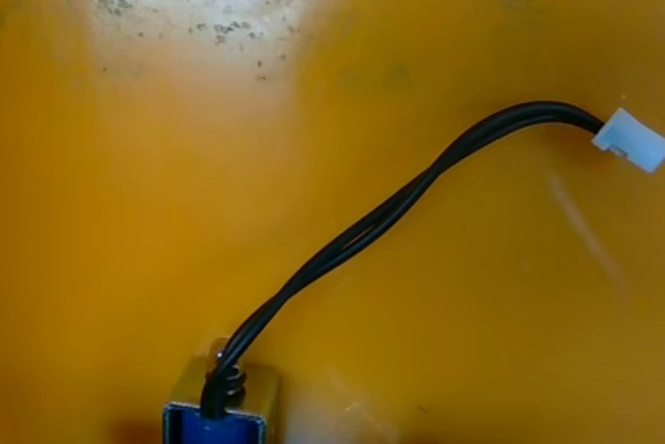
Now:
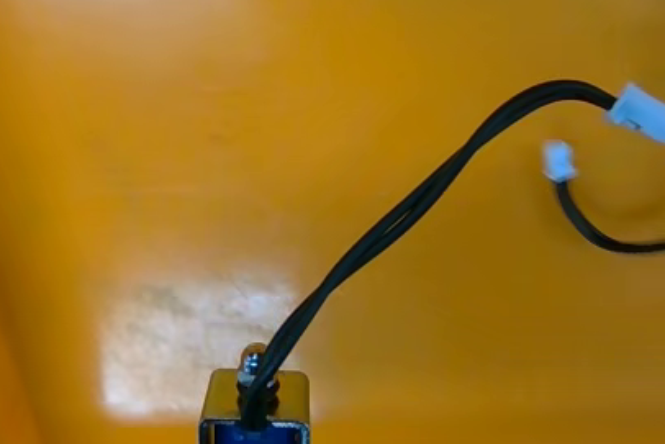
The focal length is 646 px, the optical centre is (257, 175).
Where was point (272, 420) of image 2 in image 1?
moved
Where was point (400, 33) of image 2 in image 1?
out of view
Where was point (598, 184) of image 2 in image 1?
out of view
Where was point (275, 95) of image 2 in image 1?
[529, 354]
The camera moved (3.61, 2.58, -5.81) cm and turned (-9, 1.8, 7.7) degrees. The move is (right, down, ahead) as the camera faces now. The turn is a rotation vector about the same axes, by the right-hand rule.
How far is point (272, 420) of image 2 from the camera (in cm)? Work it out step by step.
Match in image 1: it moved, so can't triangulate
Depth by eye ≈ 9.6 cm
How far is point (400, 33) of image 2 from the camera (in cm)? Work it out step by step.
Match in image 1: out of view, so can't triangulate
Depth by eye ≈ 15.1 cm
